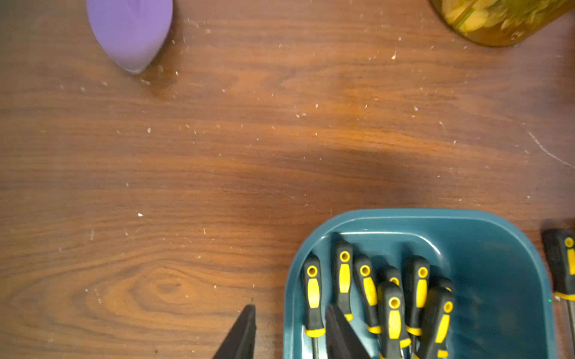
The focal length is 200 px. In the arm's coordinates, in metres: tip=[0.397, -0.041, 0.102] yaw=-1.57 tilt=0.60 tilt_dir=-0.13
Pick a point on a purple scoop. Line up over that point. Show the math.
Purple scoop: pixel (130, 24)
Going straight down, the gripper lands at: (284, 293)
Error right in the picture ≈ -0.132 m
Error up in the picture ≈ 0.202 m
Picture right, in the arm's axes = (cos(yaw), sin(yaw)) = (cos(-1.57), sin(-1.57)) = (0.001, -1.000)
Picture up, in the arm's axes = (-sin(yaw), cos(yaw)) = (1.000, 0.001)
Move = error right × picture right + error up × picture up = -0.132 × (0.001, -1.000) + 0.202 × (1.000, 0.001) = (0.202, 0.132) m
New position = tip + move = (0.397, -0.041) + (0.202, 0.132) = (0.599, 0.091) m
Length of the move = √(0.202² + 0.132²) = 0.241 m
Lined up already (within 0.02 m)? 0.241 ≥ 0.02, so no
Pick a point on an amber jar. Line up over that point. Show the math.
Amber jar: pixel (496, 23)
Going straight down, the gripper lands at: (284, 293)
Error right in the picture ≈ 0.200 m
Error up in the picture ≈ 0.209 m
Picture right, in the arm's axes = (cos(yaw), sin(yaw)) = (cos(-1.57), sin(-1.57)) = (0.001, -1.000)
Picture up, in the arm's axes = (-sin(yaw), cos(yaw)) = (1.000, 0.001)
Move = error right × picture right + error up × picture up = 0.200 × (0.001, -1.000) + 0.209 × (1.000, 0.001) = (0.209, -0.200) m
New position = tip + move = (0.397, -0.041) + (0.209, -0.200) = (0.606, -0.241) m
Length of the move = √(0.209² + (-0.200)²) = 0.289 m
Lined up already (within 0.02 m)? 0.289 ≥ 0.02, so no
